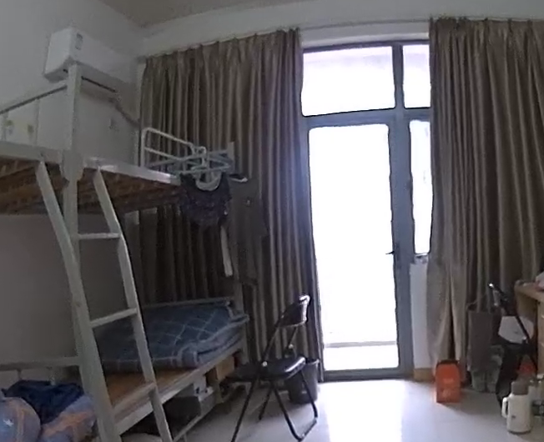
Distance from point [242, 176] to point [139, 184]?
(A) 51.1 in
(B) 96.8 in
(A)
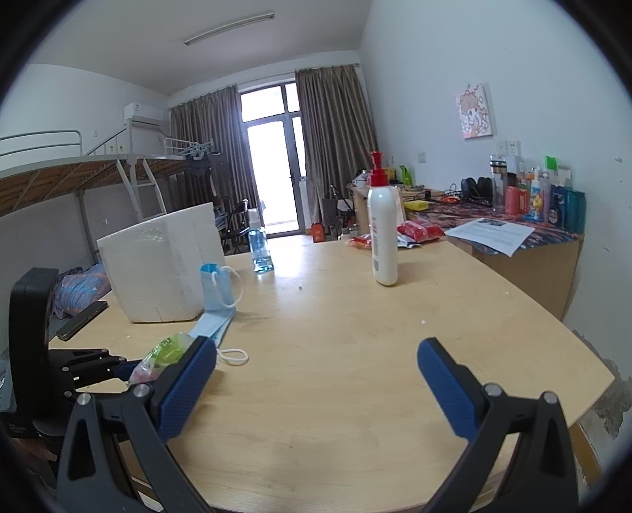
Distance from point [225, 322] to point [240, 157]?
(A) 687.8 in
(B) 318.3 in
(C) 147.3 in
(C)
